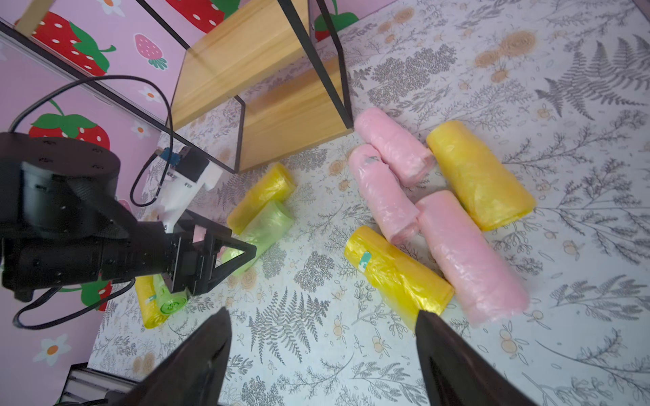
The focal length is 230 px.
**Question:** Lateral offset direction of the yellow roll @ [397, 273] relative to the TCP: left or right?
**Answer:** right

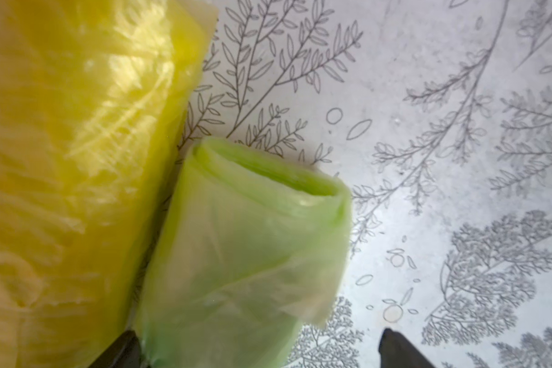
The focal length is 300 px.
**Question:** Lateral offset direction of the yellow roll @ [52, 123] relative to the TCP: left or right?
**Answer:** left

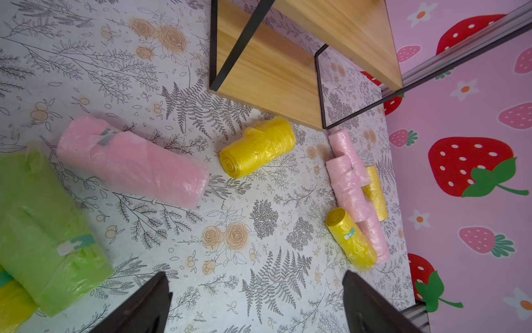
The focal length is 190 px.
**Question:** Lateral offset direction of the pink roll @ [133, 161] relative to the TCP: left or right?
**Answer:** left

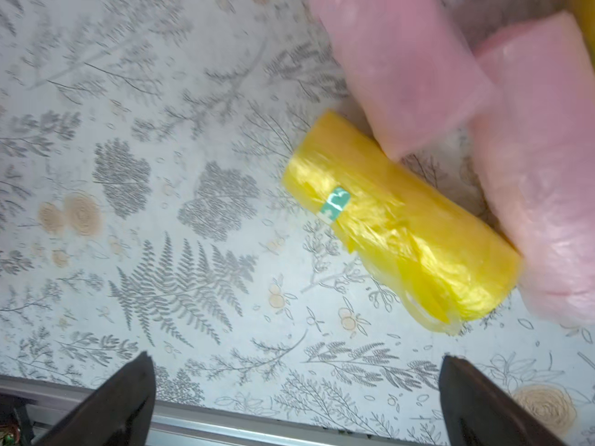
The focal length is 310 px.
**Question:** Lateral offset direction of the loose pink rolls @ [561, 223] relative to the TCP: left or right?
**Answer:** right

